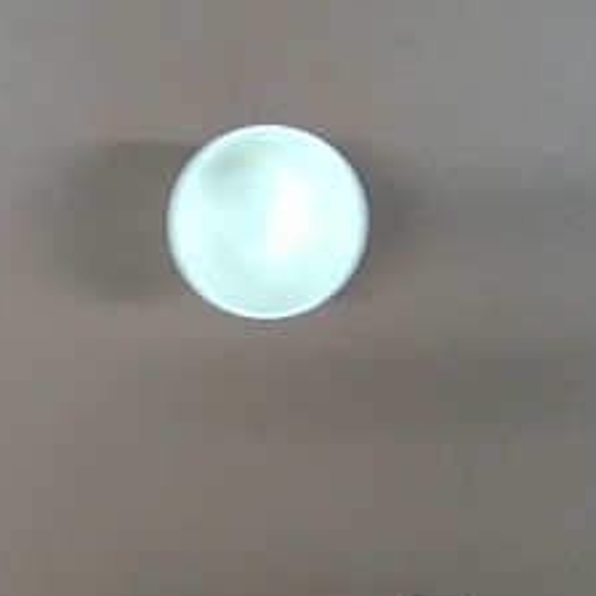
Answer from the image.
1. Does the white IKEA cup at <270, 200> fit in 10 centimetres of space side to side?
yes
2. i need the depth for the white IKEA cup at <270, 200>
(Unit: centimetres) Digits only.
42.7
